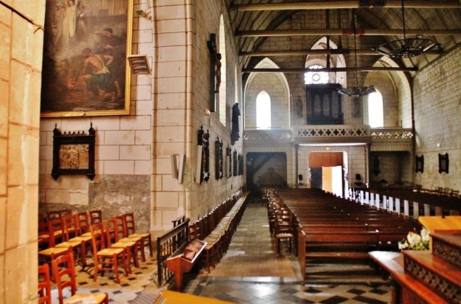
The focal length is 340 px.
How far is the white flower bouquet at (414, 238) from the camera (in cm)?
359.8
